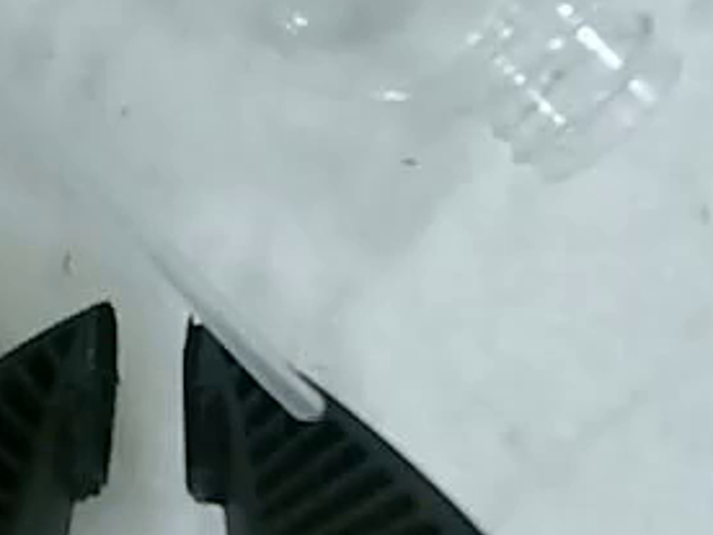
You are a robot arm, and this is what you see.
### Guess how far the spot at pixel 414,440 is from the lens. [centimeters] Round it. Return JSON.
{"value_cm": 15}

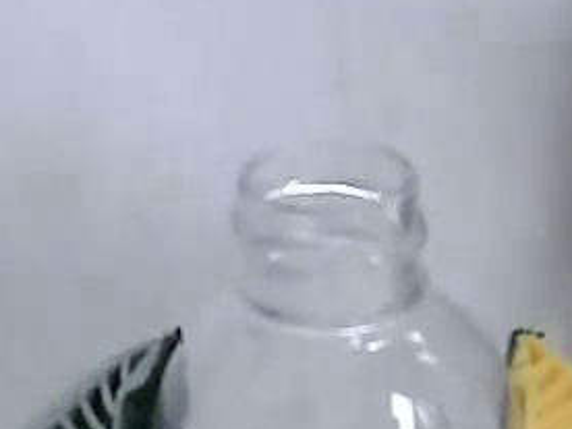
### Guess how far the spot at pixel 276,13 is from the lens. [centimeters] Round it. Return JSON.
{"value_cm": 22}

